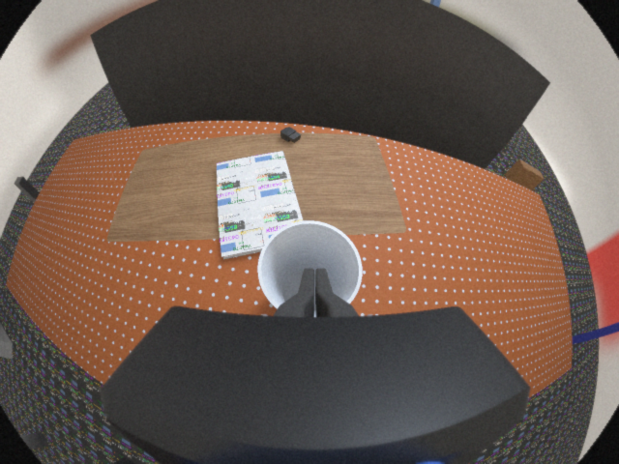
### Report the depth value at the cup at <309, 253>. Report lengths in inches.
It's 10.0 inches away.

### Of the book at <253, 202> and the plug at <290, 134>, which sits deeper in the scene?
The farther one is the plug.

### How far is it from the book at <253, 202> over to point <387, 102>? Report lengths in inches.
24.0 inches or so.

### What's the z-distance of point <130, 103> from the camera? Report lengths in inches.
24.8 inches.

